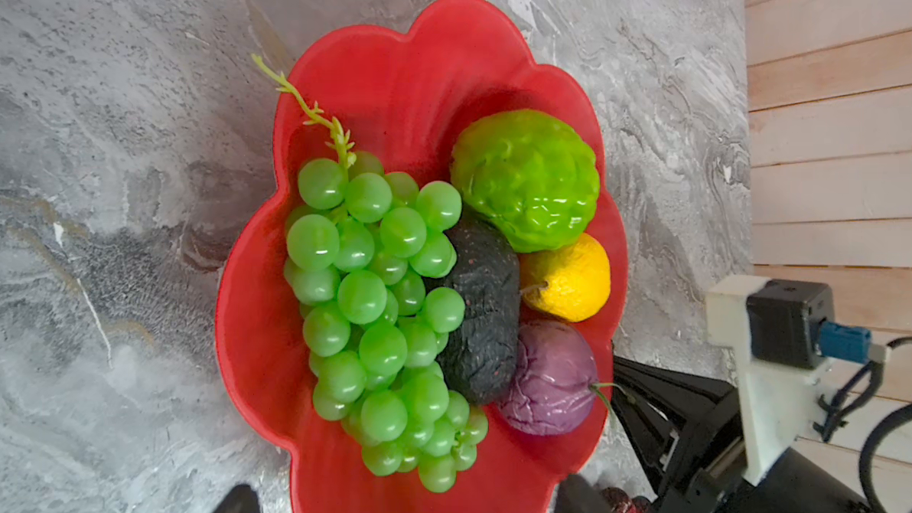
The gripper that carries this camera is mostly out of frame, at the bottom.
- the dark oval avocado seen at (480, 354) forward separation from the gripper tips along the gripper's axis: 0.129 m
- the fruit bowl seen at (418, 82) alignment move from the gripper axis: right 0.009 m, up 0.028 m
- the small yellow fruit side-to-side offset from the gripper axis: right 0.085 m
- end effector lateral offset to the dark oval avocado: right 0.037 m
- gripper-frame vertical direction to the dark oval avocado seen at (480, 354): down
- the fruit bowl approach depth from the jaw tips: 0.191 m
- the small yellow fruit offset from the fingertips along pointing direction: 0.168 m
